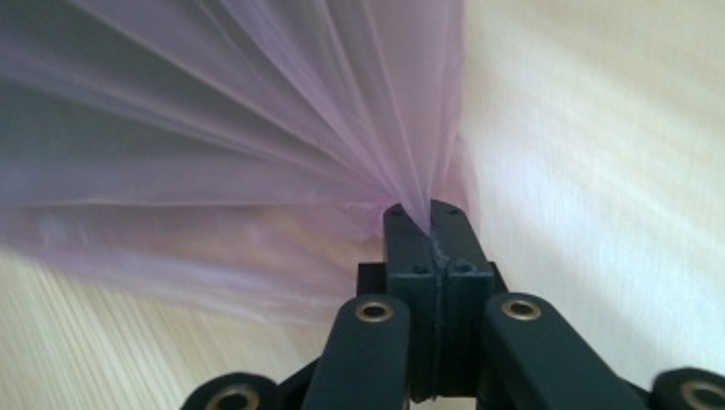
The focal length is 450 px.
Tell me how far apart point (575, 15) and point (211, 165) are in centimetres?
13.9

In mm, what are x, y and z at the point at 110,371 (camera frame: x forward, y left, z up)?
(132, 73, -48)

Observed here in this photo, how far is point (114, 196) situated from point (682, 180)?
0.585 ft

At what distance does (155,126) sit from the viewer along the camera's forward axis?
0.169 meters

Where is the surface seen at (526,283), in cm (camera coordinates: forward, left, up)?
(12.0, -4.5, -2.1)

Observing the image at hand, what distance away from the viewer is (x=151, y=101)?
0.562 feet

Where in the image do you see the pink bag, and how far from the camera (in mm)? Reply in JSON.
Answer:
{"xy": [258, 89], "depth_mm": 158}

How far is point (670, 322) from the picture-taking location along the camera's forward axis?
0.108m

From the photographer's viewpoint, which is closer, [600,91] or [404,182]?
[404,182]

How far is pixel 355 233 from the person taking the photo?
0.121 m

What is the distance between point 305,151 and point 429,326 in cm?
8.0

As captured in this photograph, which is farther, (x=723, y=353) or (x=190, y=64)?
(x=190, y=64)

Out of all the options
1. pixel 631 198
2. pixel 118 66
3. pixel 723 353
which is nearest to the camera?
pixel 723 353

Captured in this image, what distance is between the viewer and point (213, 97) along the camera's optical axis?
16.5cm

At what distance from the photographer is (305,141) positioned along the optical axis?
143 millimetres

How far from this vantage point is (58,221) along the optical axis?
15.6 centimetres

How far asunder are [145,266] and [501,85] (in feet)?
0.413

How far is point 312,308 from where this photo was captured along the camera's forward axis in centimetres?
10.9
